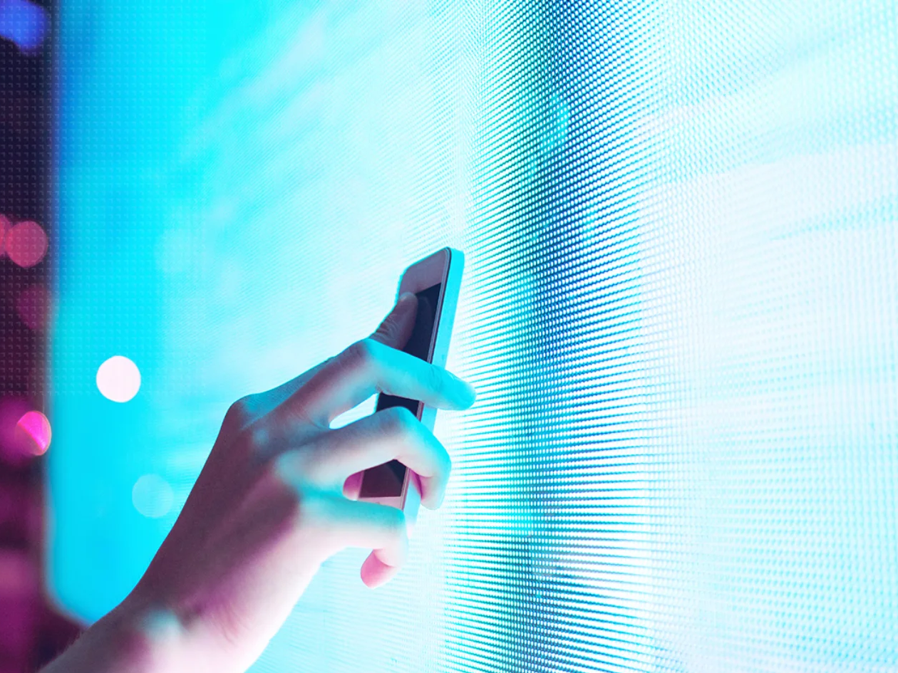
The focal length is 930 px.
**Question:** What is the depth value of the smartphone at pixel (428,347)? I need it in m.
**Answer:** 0.400 meters

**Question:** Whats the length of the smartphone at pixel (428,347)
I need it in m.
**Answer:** 0.117 meters

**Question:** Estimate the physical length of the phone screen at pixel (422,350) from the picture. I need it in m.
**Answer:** 0.097 meters

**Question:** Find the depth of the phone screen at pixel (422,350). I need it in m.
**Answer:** 0.404 meters

